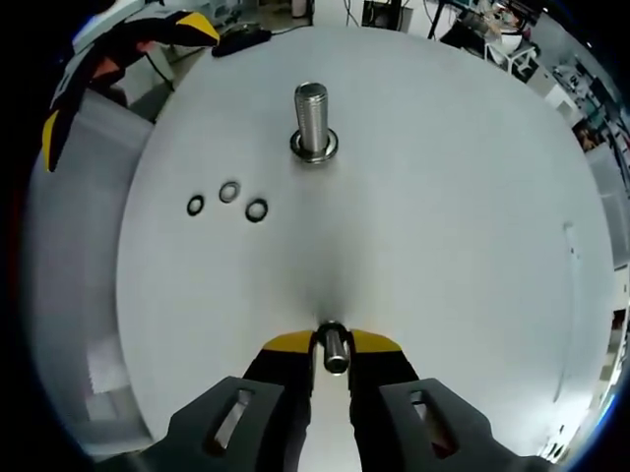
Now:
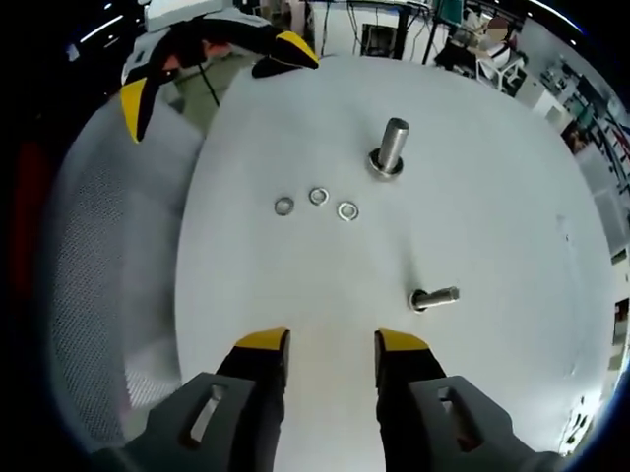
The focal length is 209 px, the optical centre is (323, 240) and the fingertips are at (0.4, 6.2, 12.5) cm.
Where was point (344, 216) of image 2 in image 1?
[252, 216]
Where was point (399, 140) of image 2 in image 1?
[316, 111]
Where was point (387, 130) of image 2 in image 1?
[298, 100]
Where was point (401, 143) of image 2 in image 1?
[320, 115]
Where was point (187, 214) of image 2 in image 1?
[126, 214]
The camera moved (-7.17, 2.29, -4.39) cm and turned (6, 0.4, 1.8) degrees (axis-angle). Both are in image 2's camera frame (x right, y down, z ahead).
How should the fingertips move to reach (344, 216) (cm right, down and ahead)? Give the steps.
Same point in image 1: (252, 216)
Lens distortion: small
With the camera's turn undone = (252, 216) rotated by (-6, -0.4, -1.8) degrees = (250, 240)
Parallax in x = 250 - 344 = -94 px
Pixels from centre = 250 - 323 = -73 px
Depth = (focal length * move right - pixels from centre * move ahead) / parallax = (209 * (-7.17) - (-73) * (-4.39)) / (-94) = (-1498.53 - 320.47) / (-94) = -1819 / (-94) = 19.4 cm
Right of the camera = (x - centre x) * depth / focal length = (344 - 323) * 19.4 / 209 = 1.9 cm
Down from the camera = (y - centre y) * depth / focal length = (216 - 240) * 19.4 / 209 = -2.2 cm
From the fingertips = (right, down, depth) - fingertips = (1.9, -2.2, 19.4) - (0.4, 6.2, 12.5) = (1.5, -8.4, 6.9) cm
If I closed now, would that point be between the fingertips? no
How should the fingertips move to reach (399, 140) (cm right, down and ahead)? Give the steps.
Same point in image 1: (316, 111)
Lens distortion: too large to triangulate
Depth: about 15.5 cm
Right of the camera: about 6.4 cm
Down from the camera: about -8.5 cm
From the fingertips = (right, down, depth) - fingertips = (6.4, -8.5, 15.5) - (0.4, 6.2, 12.5) = (6.0, -14.7, 3.0) cm
If I closed now, would that point be between the fingertips? no
